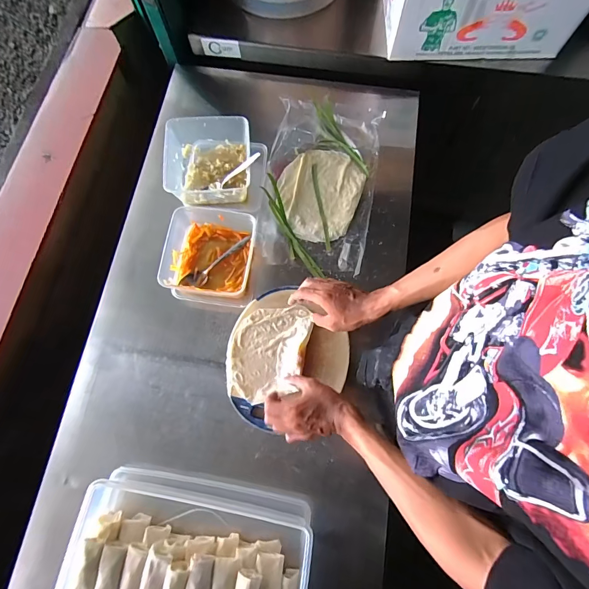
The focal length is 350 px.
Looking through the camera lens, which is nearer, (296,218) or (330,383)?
(330,383)

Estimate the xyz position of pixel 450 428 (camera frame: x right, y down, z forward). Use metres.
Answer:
(0.147, 0.126, 0.326)

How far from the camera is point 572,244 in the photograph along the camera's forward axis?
0.855 feet

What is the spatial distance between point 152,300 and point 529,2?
36.67 inches

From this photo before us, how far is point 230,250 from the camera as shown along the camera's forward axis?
70.9cm

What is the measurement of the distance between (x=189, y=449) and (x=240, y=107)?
83.6 cm

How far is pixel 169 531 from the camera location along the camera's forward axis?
562 mm

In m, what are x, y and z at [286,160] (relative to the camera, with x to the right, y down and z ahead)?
(-0.017, -0.299, 0.769)

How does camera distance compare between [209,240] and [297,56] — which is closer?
[209,240]

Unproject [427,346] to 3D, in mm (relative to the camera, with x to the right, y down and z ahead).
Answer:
(156, 61, 404)

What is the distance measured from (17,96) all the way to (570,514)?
2.857 metres

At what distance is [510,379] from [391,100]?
82.0 cm

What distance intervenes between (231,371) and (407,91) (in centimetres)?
77.7

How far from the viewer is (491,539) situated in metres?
0.329

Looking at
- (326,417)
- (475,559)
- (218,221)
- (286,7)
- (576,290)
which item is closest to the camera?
(576,290)

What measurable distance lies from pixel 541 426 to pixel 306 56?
88.0 cm

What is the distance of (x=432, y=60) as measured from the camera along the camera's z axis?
780mm

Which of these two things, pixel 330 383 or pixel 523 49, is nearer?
pixel 330 383

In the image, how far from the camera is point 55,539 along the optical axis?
1.955 feet

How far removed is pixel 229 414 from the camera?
63.3 centimetres

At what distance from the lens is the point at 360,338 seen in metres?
0.652

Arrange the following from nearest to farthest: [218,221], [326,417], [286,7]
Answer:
[326,417], [218,221], [286,7]

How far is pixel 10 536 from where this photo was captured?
2.553 ft
